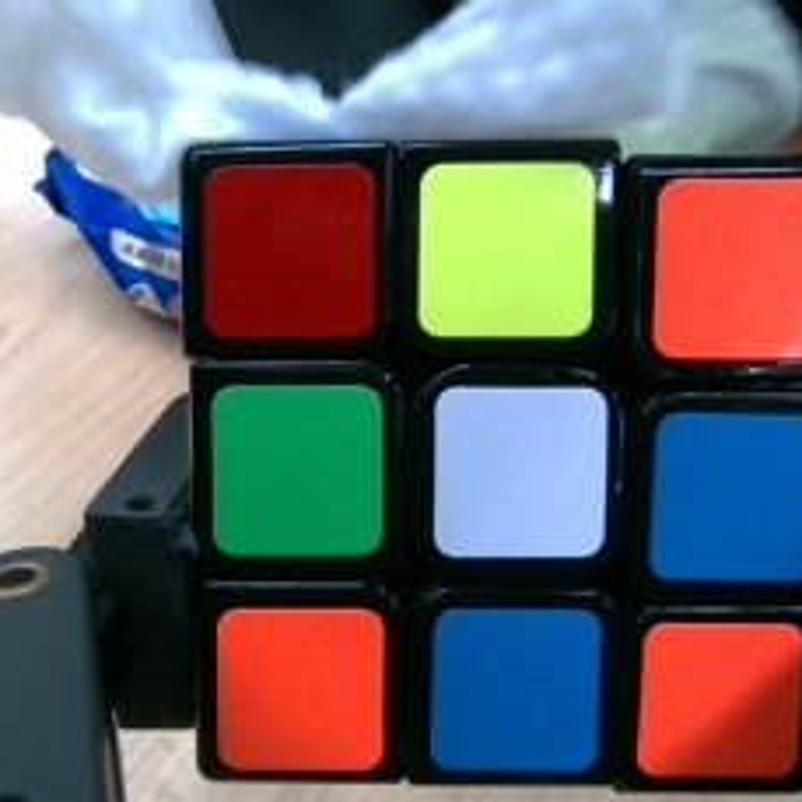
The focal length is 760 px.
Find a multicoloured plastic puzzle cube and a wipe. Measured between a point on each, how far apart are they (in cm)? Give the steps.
Multicoloured plastic puzzle cube: at (516, 327), depth ≈ 7.0 cm
Wipe: at (593, 64), depth ≈ 7.9 cm
Offset in the image plane ≈ 3.0 cm
Depth offset = 7.9 − 7.0 = 0.9 cm
Total distance = √(offset in the image plane² + depth offset²) = √(3.0² + 0.9²) = 3.1 cm
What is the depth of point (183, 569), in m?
0.07
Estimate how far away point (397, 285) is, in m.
0.07
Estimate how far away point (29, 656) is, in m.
0.06
